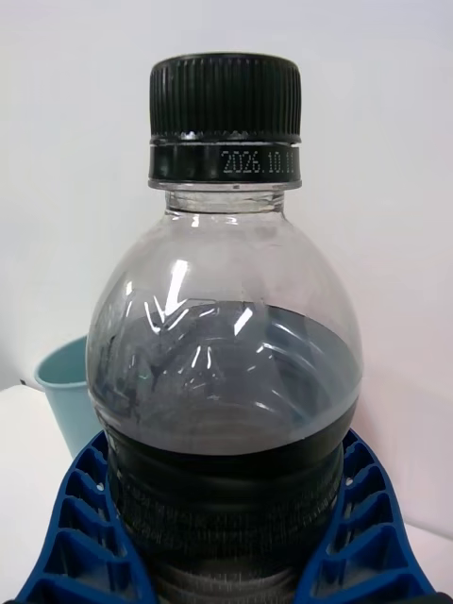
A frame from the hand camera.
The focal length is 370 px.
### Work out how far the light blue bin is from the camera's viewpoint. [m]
About 0.364 m.

